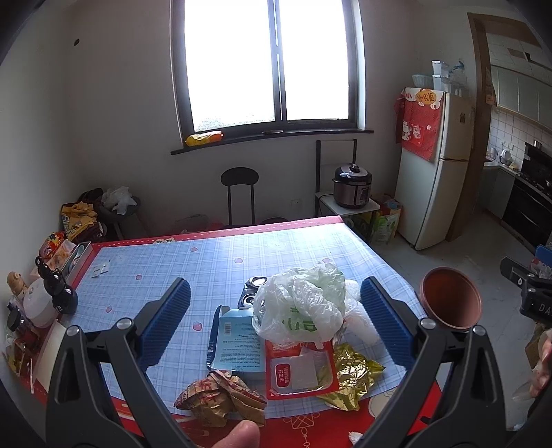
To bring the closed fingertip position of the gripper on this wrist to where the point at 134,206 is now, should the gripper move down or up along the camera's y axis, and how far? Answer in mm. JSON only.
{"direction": "up", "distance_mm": 131}

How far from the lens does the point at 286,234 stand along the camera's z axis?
75.5 centimetres

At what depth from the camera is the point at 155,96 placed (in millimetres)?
1046

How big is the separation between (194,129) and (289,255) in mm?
1211

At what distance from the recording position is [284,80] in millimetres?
1328

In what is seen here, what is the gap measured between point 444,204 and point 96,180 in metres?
2.80

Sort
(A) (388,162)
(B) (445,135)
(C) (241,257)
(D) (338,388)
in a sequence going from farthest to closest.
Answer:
(A) (388,162) → (B) (445,135) → (C) (241,257) → (D) (338,388)

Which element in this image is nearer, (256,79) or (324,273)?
(324,273)

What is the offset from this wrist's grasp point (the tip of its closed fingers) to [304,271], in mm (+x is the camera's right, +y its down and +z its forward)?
(57, 67, 291)

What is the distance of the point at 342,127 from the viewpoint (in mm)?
1621

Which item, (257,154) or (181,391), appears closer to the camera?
(181,391)

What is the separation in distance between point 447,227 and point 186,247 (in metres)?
2.15

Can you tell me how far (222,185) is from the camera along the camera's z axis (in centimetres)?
149.3

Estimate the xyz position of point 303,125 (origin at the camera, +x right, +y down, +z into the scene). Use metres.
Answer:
(0.214, -0.754, 1.554)

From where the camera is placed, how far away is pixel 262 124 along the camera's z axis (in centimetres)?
146.9

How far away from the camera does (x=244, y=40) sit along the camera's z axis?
3.624ft

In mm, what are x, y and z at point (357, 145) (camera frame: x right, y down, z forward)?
(677, -631, 1612)

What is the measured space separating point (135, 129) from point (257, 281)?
1.31 m

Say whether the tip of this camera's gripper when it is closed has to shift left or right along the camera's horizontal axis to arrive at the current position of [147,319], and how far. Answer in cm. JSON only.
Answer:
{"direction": "left", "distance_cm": 5.4}

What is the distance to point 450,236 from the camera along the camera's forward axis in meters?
1.63

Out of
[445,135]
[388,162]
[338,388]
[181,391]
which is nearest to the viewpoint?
[338,388]

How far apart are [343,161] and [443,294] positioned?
134.1 centimetres

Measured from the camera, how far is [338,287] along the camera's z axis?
0.38 metres

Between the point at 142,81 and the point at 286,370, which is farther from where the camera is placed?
the point at 142,81

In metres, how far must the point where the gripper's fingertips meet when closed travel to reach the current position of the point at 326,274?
0.30

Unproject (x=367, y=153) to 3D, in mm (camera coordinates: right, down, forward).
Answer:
(792, -594, 1668)

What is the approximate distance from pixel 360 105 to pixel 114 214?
202.1 cm
